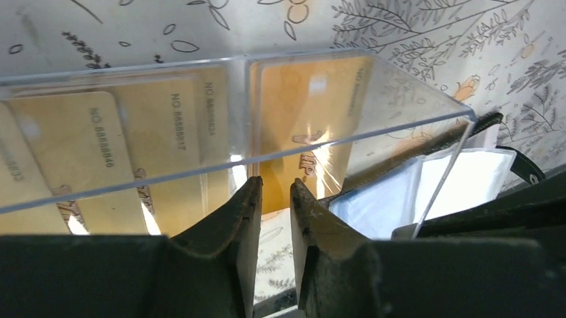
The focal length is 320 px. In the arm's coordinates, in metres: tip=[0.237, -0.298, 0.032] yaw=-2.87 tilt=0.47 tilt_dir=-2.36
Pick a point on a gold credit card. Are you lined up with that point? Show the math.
Gold credit card: at (2, 178)
Where the gripper would land: (267, 171)
Offset right in the image ≈ -0.093 m
Offset up in the image ≈ 0.033 m, ignoring height (the point only appears below the landing spot because of the viewpoint)
Image right, in the arm's axes = (cos(yaw), sin(yaw)) = (cos(-2.87), sin(-2.87)) = (-0.963, -0.268)
Image up, in the arm's axes = (-sin(yaw), cos(yaw)) = (0.268, -0.963)
Move = offset right * image right + offset up * image up = -0.093 * (-0.963, -0.268) + 0.033 * (0.268, -0.963) = (0.098, -0.007) m
New position = tip + move = (0.237, -0.298) + (0.098, -0.007) = (0.335, -0.305) m
Length of the move = sqrt(0.098^2 + (-0.007)^2) = 0.098 m
Lined up (within 0.02 m)? 0.098 >= 0.02, so no
